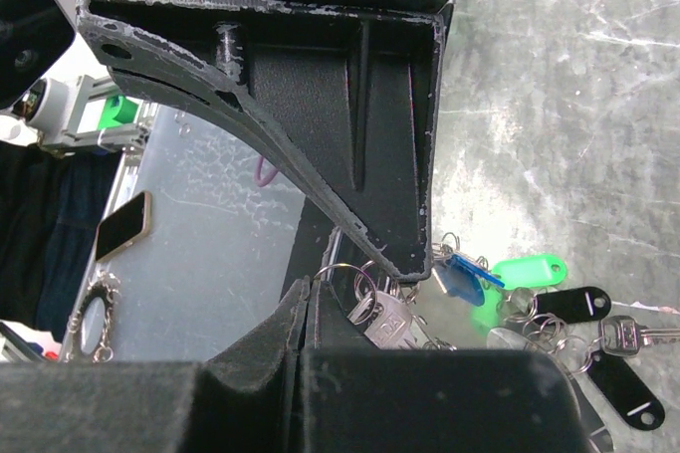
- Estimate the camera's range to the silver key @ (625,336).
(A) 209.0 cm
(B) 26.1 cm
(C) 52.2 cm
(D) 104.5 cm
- (B)
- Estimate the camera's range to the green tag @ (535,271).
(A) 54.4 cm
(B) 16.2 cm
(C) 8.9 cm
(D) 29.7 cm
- (D)
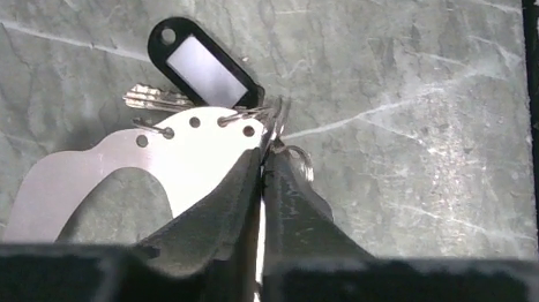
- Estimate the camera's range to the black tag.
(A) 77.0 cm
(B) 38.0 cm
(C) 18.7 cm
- (C)
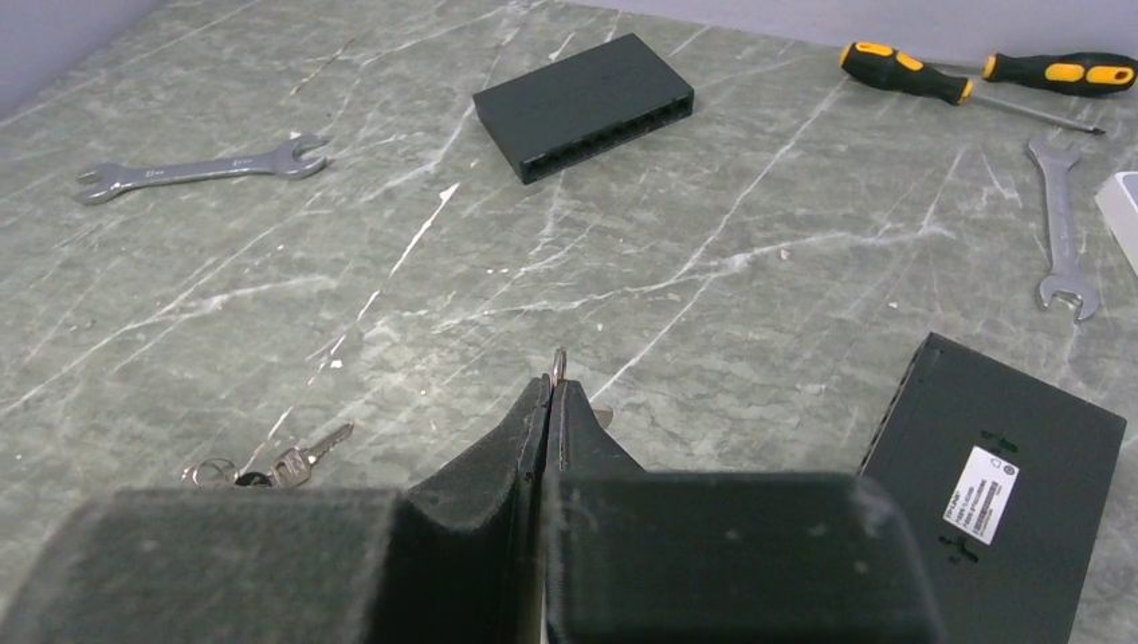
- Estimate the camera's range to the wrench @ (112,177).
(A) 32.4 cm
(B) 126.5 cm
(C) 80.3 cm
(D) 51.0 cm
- (D)
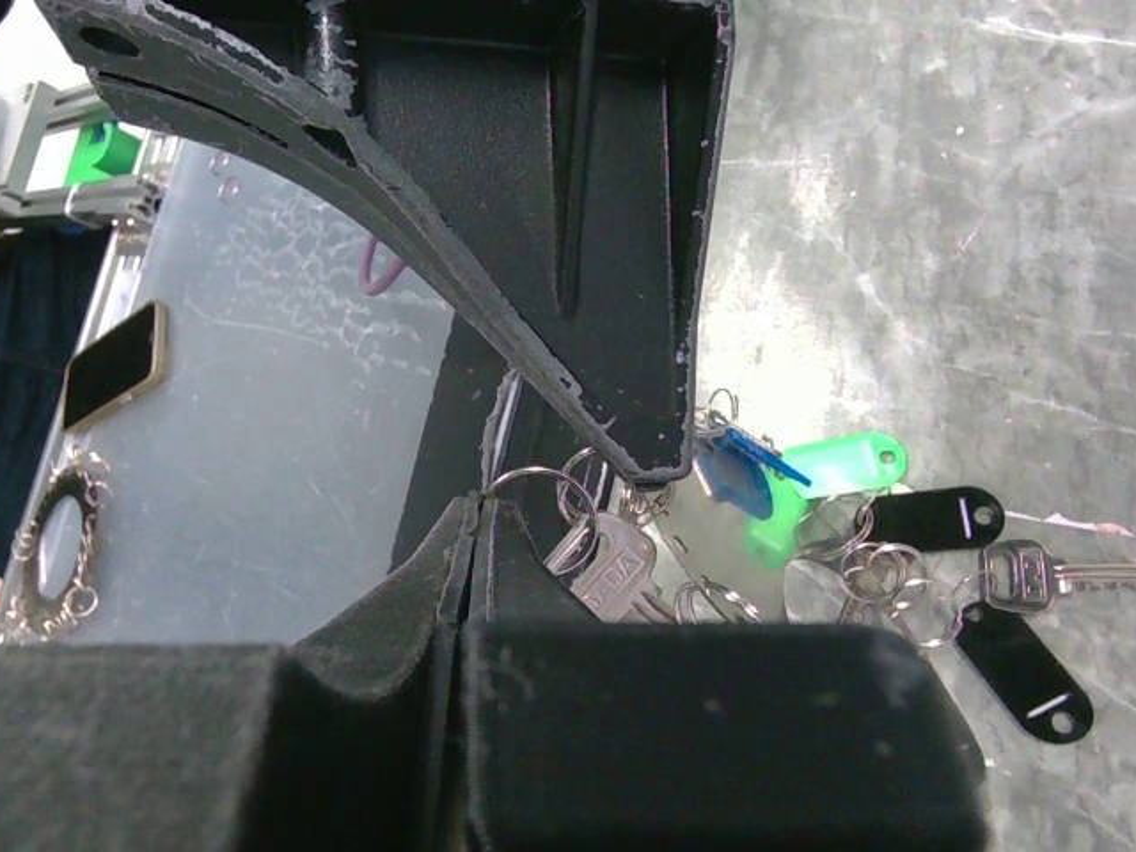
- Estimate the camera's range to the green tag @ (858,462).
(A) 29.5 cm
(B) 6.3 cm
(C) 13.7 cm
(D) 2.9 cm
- (A)
